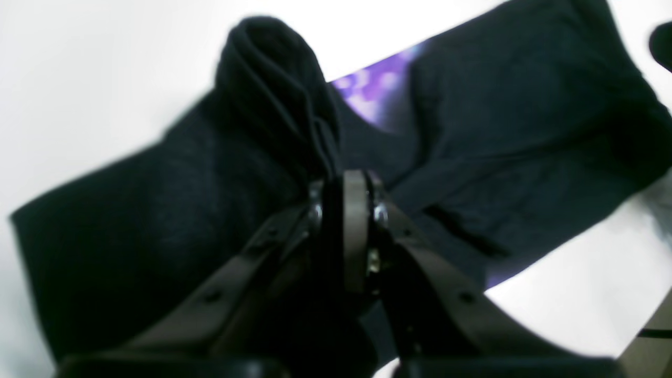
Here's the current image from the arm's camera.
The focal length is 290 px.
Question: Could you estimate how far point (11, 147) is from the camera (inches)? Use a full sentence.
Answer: In this image, the depth of point (11, 147) is roughly 6.6 in.

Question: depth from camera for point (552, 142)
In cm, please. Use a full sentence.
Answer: The range from the camera to point (552, 142) is 22.7 cm.

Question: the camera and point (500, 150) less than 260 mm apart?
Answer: yes

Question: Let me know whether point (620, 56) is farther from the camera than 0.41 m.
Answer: no

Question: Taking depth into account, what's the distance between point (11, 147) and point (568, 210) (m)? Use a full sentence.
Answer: distance from point (11, 147) to point (568, 210) is roughly 0.378 m

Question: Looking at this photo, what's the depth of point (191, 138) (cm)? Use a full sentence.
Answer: The distance from the camera to point (191, 138) is 15.9 cm.

